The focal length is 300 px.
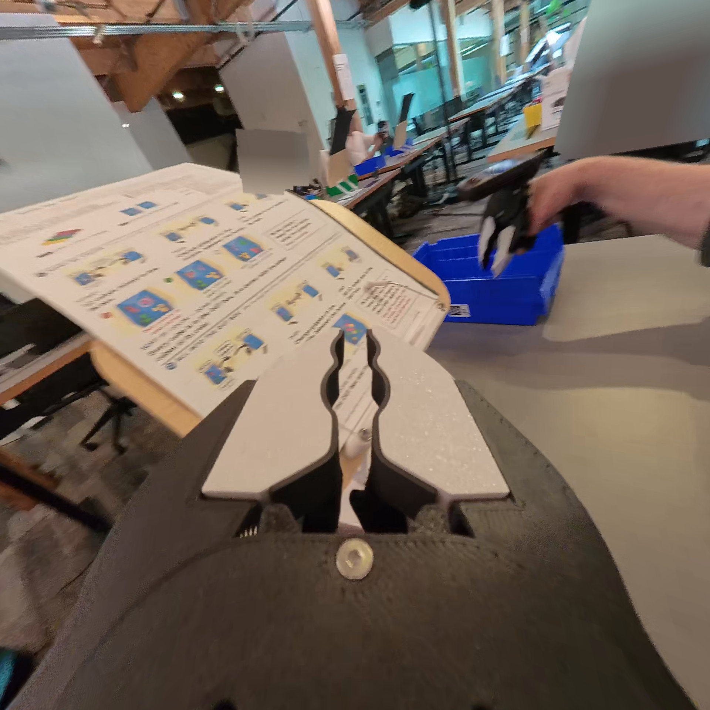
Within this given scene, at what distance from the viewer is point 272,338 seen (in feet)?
0.904

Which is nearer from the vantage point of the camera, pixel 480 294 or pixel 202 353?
pixel 202 353

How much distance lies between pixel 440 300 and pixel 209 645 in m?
0.387

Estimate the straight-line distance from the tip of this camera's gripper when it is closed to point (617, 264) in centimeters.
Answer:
69.5

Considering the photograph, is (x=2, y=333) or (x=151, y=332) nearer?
(x=151, y=332)

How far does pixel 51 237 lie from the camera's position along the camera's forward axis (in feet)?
0.926

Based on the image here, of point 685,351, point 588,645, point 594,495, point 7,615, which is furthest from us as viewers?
point 7,615

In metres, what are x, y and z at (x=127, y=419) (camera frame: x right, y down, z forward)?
(-1.790, 0.507, 2.339)

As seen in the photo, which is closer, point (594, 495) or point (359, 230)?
point (594, 495)

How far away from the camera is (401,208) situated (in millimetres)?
4064

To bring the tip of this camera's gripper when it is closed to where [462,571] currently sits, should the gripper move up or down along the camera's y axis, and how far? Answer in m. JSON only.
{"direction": "down", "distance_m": 0.045}

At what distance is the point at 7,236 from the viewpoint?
280 mm

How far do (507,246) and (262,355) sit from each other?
1.441ft

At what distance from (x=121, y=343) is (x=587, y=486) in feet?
1.505

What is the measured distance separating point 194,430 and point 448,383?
73 mm

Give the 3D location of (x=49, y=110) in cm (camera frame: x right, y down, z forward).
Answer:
(-316.4, -253.6, 308.8)

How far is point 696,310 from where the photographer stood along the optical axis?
1.438 feet

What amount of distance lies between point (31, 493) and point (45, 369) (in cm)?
67.5

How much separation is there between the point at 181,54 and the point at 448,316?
6.498 meters

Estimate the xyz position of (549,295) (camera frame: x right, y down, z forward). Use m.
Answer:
(0.336, -0.103, 0.514)

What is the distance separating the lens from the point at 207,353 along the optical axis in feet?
0.814

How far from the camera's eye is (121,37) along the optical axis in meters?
4.090

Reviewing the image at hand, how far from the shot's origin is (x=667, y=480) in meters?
0.296

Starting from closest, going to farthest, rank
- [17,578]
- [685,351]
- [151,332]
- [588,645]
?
[588,645], [151,332], [685,351], [17,578]

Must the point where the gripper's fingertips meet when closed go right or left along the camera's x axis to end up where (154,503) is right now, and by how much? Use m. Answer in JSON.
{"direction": "left", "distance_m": 0.041}

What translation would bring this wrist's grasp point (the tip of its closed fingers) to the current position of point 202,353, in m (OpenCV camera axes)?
(-0.127, 0.009, 0.104)

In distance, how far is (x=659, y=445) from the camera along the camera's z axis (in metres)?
0.321
